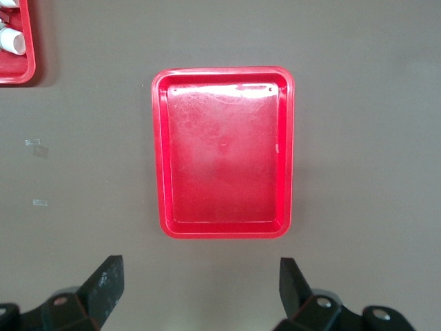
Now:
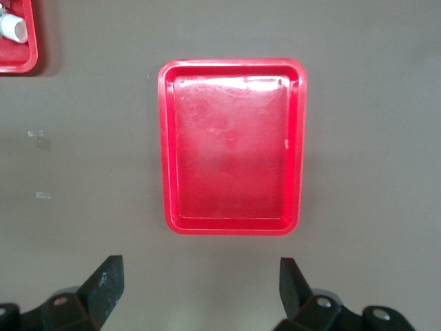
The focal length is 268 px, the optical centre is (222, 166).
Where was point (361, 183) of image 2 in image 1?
[350, 185]
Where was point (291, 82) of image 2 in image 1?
[279, 89]
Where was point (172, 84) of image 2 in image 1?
[165, 92]
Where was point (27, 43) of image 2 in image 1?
[25, 55]
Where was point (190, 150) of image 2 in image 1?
[184, 156]
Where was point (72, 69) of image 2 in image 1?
[69, 80]
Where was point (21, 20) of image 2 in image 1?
[19, 33]
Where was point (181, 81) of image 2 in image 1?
[174, 89]
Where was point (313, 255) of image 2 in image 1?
[307, 257]
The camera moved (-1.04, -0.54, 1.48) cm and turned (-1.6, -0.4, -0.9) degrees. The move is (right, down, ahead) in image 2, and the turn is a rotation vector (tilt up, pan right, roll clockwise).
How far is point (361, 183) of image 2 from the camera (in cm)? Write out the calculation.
Match in image 1: (350, 185)
Lens distortion: small
With the camera's turn undone = (350, 185) rotated by (1.6, 0.4, 0.9) degrees = (352, 180)
Shift in x = 352 - 361 = -9 px, too small to triangulate
Depth ≈ 52.8 cm
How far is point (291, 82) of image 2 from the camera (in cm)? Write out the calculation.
Match in image 1: (279, 89)
Lens distortion: small
With the camera's turn undone = (279, 89) rotated by (1.6, 0.4, 0.9) degrees = (283, 82)
Shift in x = 283 - 291 = -8 px, too small to triangulate
Depth ≈ 48.9 cm
